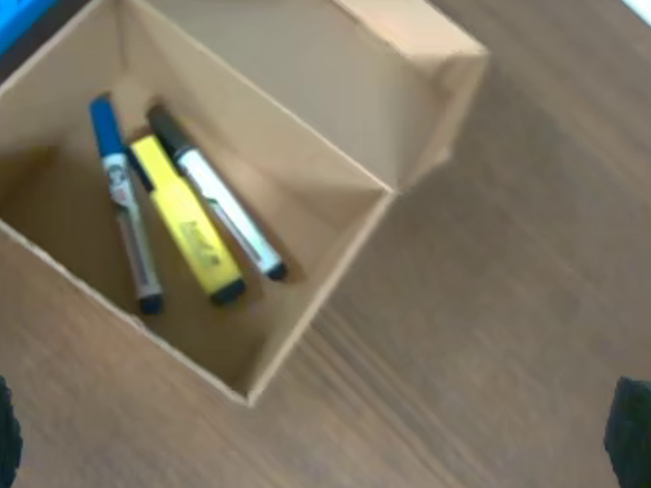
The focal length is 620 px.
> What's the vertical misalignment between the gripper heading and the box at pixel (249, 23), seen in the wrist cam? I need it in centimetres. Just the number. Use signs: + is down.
-0.3
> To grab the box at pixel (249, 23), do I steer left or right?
left
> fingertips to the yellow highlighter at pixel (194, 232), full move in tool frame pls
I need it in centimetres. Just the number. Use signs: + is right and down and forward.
[-8.0, 12.1, 27.2]
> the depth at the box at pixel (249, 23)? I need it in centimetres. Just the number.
36.8
